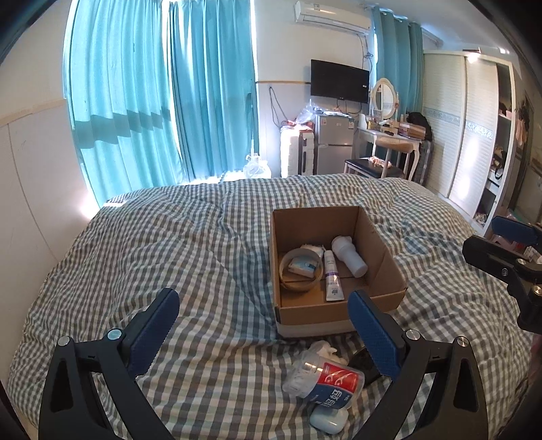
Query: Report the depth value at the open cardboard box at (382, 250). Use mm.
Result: 303 mm
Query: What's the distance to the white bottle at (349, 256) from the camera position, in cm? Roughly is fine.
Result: 38 cm
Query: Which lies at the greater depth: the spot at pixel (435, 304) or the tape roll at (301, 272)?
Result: the tape roll at (301, 272)
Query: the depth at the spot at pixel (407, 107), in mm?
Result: 1860 mm
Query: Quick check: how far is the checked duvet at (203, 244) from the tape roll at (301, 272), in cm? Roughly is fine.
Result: 23 cm
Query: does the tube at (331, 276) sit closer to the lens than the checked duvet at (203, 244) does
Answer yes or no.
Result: yes
